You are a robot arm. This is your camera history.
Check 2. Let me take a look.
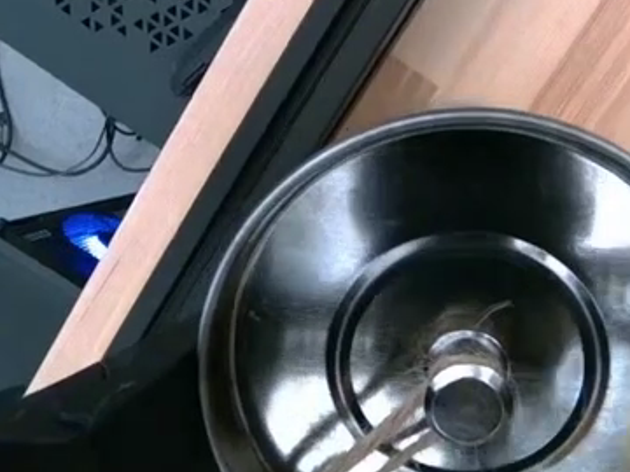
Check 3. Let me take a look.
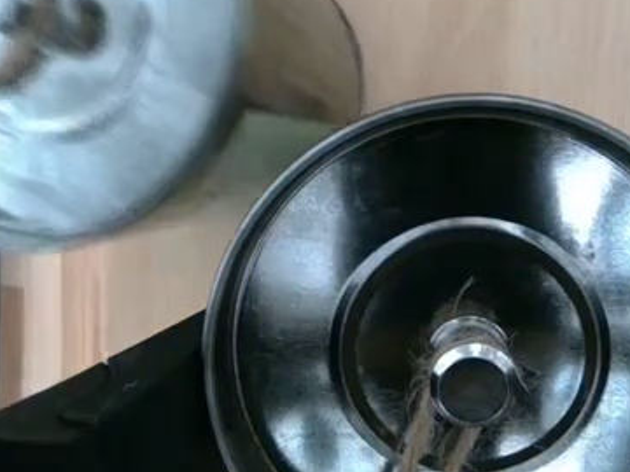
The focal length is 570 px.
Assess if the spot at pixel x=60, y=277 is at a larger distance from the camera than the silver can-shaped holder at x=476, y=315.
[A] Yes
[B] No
A

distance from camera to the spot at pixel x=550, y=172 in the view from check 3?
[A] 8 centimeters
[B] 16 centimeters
A

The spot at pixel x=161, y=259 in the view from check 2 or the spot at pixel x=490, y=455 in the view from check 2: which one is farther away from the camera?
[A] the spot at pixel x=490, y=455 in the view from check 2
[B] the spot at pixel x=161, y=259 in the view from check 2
B

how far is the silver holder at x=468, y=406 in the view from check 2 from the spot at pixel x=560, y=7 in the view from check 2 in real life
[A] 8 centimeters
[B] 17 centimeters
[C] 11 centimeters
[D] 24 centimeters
C

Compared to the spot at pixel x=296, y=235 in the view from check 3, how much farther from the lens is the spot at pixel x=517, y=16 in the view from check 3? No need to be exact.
6 centimeters.

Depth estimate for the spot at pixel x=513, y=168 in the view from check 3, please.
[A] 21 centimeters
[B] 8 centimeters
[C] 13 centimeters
B

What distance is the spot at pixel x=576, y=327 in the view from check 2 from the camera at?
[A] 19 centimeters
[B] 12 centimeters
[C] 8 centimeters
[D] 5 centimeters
C

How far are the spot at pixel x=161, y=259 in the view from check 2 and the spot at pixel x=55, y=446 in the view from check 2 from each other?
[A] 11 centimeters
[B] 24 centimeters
A

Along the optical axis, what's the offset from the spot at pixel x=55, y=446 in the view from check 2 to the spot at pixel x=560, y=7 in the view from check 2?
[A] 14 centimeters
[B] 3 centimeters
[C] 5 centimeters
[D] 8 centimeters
D

